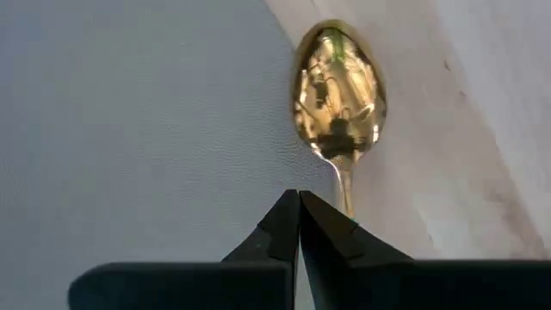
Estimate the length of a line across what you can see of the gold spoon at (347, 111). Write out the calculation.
Actual span: about 4.1 cm
Opposite edges: (303, 138), (383, 91)
Span in the image = sqrt((383 - 303)^2 + (138 - 91)^2) = 93 px
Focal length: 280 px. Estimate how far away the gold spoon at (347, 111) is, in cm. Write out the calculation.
Depth = focal length * actual span / span in the image = 280 * 4.1 / 93 = 12.3 cm
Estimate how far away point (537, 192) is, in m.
0.129
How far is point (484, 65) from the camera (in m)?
0.124
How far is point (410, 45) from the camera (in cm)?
12.7
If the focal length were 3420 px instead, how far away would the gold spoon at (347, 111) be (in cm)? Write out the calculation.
Depth = focal length * actual span / span in the image = 3420 * 4.1 / 93 = 150.8 cm
